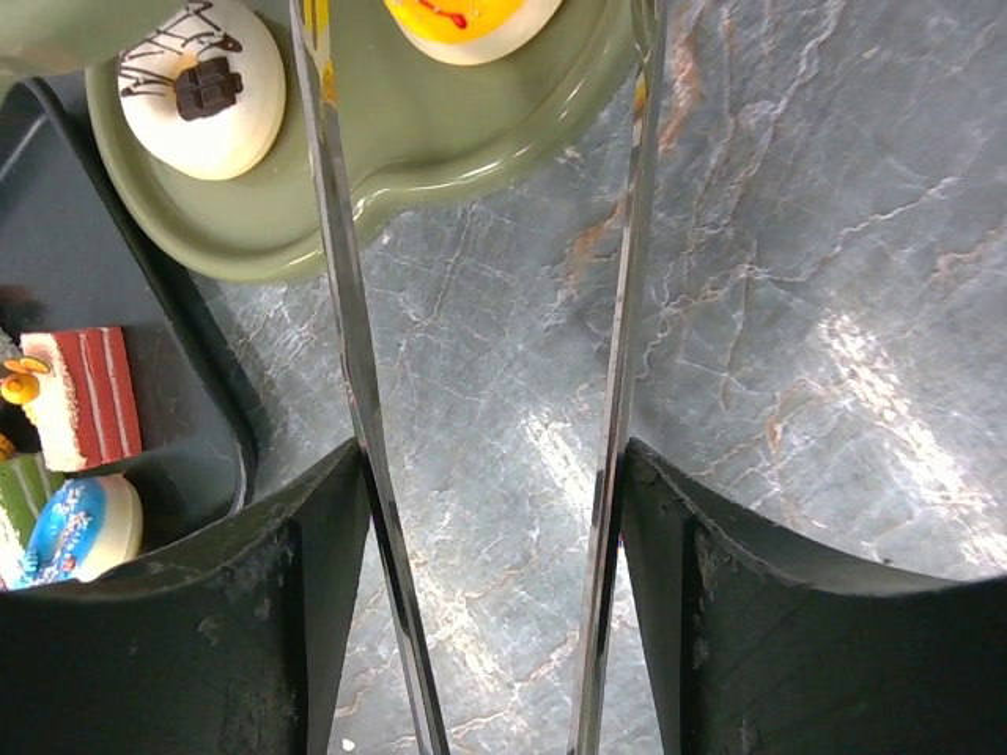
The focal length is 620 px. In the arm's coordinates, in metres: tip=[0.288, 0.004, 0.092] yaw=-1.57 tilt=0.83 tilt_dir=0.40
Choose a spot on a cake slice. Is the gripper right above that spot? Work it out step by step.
Cake slice: pixel (82, 412)
Spot straight below the gripper: (581, 399)
Error right in the image ~ -0.231 m
Error up in the image ~ -0.015 m
Image right, in the arm's axes = (cos(yaw), sin(yaw)) = (cos(-1.57), sin(-1.57)) = (0.001, -1.000)
Image up, in the arm's axes = (-sin(yaw), cos(yaw)) = (1.000, 0.001)
Move = error right * image right + error up * image up = -0.231 * (0.001, -1.000) + (-0.015) * (1.000, 0.001) = (-0.015, 0.231) m
Target = tip + move = (0.288, 0.004) + (-0.015, 0.231) = (0.273, 0.235) m
Distance to move = sqrt((-0.015)**2 + 0.231**2) = 0.231 m
Lined up (within 0.02 m)? 0.231 >= 0.02, so no
